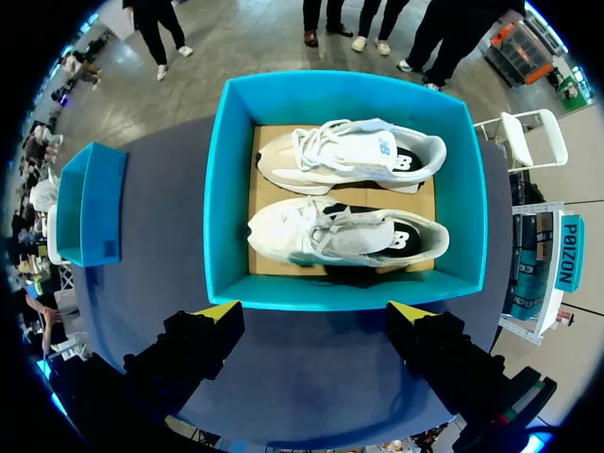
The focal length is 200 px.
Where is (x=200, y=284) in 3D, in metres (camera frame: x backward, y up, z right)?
(-0.342, -0.105, -0.230)

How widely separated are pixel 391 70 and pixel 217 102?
1265 millimetres

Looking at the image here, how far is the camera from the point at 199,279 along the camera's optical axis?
0.342 metres

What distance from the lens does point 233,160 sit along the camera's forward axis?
0.845ft

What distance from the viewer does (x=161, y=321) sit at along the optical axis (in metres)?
0.342

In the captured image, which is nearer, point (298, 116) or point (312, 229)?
point (312, 229)

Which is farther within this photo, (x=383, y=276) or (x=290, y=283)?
(x=383, y=276)

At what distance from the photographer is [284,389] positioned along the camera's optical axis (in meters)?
0.346

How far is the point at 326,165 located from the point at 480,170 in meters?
0.231

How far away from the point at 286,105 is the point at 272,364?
0.491 m

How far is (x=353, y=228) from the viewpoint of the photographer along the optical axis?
23.8 cm

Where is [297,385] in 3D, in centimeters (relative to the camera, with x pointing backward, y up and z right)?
(-34.6, -34.3, -3.9)

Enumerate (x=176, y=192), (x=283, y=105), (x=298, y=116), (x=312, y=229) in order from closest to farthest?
(x=312, y=229) < (x=283, y=105) < (x=298, y=116) < (x=176, y=192)

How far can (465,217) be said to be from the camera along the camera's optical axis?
0.816 feet

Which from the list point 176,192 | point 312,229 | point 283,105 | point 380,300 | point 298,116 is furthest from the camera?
point 176,192

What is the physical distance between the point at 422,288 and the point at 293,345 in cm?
26.3

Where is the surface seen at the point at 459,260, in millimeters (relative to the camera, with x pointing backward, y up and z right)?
(-264, -46, 238)

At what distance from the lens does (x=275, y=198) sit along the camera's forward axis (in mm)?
336

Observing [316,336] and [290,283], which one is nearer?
[290,283]

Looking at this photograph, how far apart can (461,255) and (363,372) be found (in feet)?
1.022

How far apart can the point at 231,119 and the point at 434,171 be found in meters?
0.299

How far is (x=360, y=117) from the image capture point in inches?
11.61

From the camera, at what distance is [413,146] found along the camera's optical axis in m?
0.277
